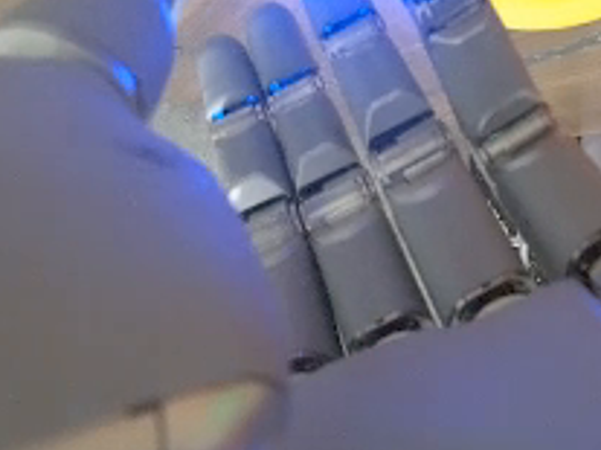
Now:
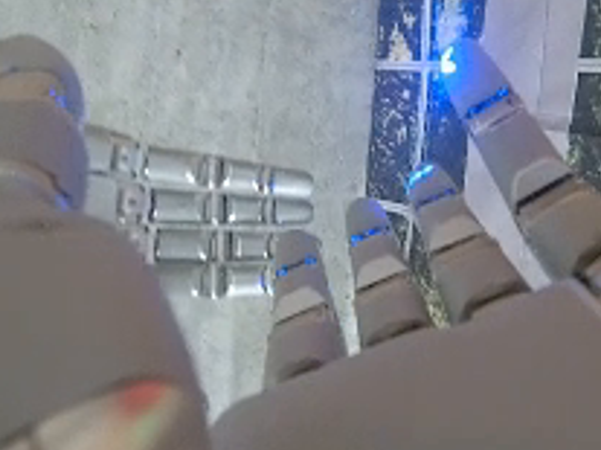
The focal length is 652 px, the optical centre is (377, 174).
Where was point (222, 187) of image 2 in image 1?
hidden
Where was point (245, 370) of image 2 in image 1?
out of view
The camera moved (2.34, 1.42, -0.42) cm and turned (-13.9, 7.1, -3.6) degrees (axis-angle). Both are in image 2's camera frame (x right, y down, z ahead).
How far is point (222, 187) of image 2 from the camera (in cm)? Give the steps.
Same point in image 1: hidden, so can't triangulate
Depth by eye ≈ 35.2 cm
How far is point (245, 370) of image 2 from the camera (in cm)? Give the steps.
Same point in image 1: out of view, so can't triangulate
Depth by eye ≈ 94.8 cm
